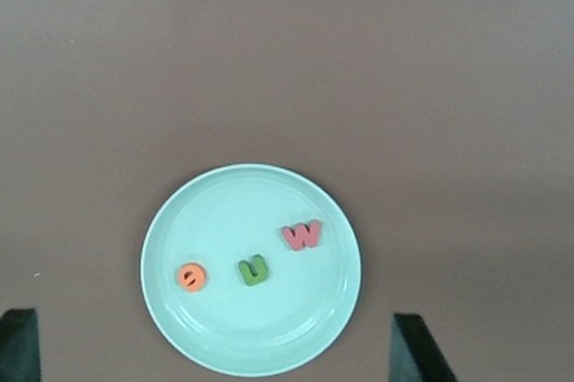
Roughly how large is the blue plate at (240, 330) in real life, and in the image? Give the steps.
Actual span ≈ 19.7 cm
Edge pixels: (141, 270), (359, 270)
Apparent span = 359 - 141 = 218 px
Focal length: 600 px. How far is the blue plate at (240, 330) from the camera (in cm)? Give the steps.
Depth = focal length · actual span / apparent span = 600 · 19.7 / 218 = 54.2 cm
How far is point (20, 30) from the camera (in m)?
0.545
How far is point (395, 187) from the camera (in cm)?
55.0
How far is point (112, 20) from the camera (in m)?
0.543
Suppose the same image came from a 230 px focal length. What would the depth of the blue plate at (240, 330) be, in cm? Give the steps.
Depth = focal length · actual span / apparent span = 230 · 19.7 / 218 = 20.8 cm
